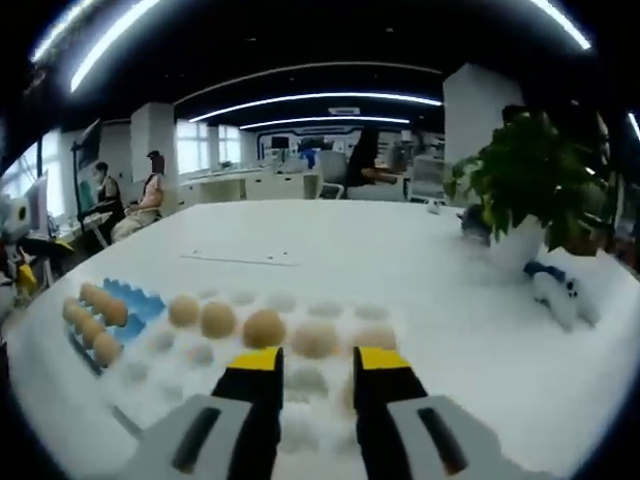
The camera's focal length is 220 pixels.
Say the depth of the egg at (314, 340). In centimetres, please. Format: JSON
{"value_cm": 17.2}
The spot at pixel (210, 230) vs the white tray at (192, 379): how much deeper into the scene is the first in centimetres? Format: JSON
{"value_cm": 47.5}
The spot at pixel (450, 317) is how far from the camera in centimetres? Format: JSON
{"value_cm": 23.9}
